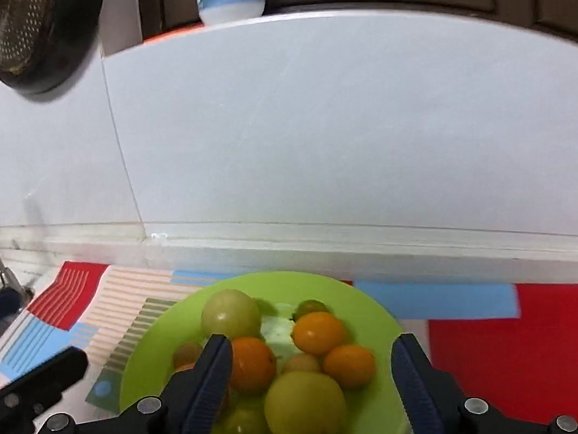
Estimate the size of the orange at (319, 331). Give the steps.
Actual size ≈ 3.6 cm
Endpoints: (296, 345), (339, 320)
Size in pixels = √((339 − 296)² + (345 − 320)²) = 50 px
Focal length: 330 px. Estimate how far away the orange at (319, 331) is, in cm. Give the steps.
Distance = focal length × actual size ÷ size in pixels = 330 × 3.6 ÷ 50 = 23.8 cm
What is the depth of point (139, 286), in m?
0.33
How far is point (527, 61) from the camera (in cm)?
18.9
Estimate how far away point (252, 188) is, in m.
0.29
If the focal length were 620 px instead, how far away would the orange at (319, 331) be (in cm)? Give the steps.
Distance = focal length × actual size ÷ size in pixels = 620 × 3.6 ÷ 50 = 44.6 cm
